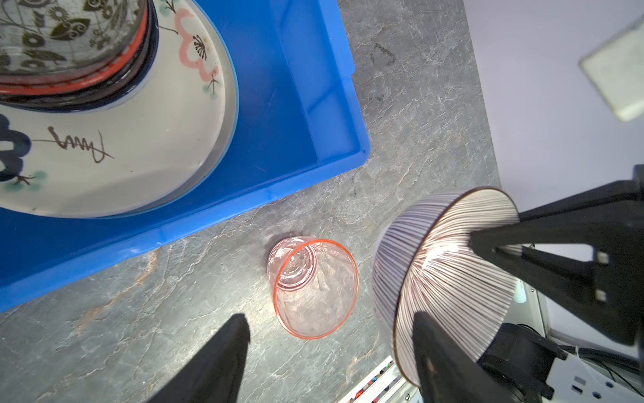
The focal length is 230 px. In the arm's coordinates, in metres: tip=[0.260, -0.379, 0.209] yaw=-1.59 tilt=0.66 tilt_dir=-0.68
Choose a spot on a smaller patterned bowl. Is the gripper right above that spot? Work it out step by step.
Smaller patterned bowl: at (63, 34)
Spot straight below the gripper: (252, 251)
Gap right in the image ≈ -0.125 m
Gap up in the image ≈ 0.144 m
Image right, in the arm's axes = (cos(yaw), sin(yaw)) = (cos(-1.59), sin(-1.59)) = (-0.019, -1.000)
Image up, in the arm's axes = (-sin(yaw), cos(yaw)) = (1.000, -0.019)
Move = gap right × image right + gap up × image up = -0.125 × (-0.019, -1.000) + 0.144 × (1.000, -0.019) = (0.146, 0.122) m
Target = tip + move = (0.260, -0.379) + (0.146, 0.122) = (0.406, -0.257) m
Length of the move = √(0.146² + 0.122²) = 0.190 m
Lined up (within 0.02 m)? 0.190 ≥ 0.02, so no
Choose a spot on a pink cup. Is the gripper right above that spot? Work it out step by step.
Pink cup: at (314, 289)
Spot straight below the gripper: (252, 251)
Gap right in the image ≈ 0.079 m
Gap up in the image ≈ -0.052 m
Image right, in the arm's axes = (cos(yaw), sin(yaw)) = (cos(-1.59), sin(-1.59)) = (-0.019, -1.000)
Image up, in the arm's axes = (-sin(yaw), cos(yaw)) = (1.000, -0.019)
Move = gap right × image right + gap up × image up = 0.079 × (-0.019, -1.000) + (-0.052) × (1.000, -0.019) = (-0.054, -0.078) m
Target = tip + move = (0.260, -0.379) + (-0.054, -0.078) = (0.206, -0.457) m
Length of the move = √((-0.054)² + (-0.078)²) = 0.095 m
Lined up (within 0.02 m)? 0.095 ≥ 0.02, so no
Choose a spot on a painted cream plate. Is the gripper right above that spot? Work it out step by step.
Painted cream plate: at (121, 149)
Spot straight below the gripper: (252, 251)
Gap right in the image ≈ -0.112 m
Gap up in the image ≈ 0.093 m
Image right, in the arm's axes = (cos(yaw), sin(yaw)) = (cos(-1.59), sin(-1.59)) = (-0.019, -1.000)
Image up, in the arm's axes = (-sin(yaw), cos(yaw)) = (1.000, -0.019)
Move = gap right × image right + gap up × image up = -0.112 × (-0.019, -1.000) + 0.093 × (1.000, -0.019) = (0.095, 0.110) m
Target = tip + move = (0.260, -0.379) + (0.095, 0.110) = (0.355, -0.269) m
Length of the move = √(0.095² + 0.110²) = 0.145 m
Lined up (within 0.02 m)? 0.145 ≥ 0.02, so no
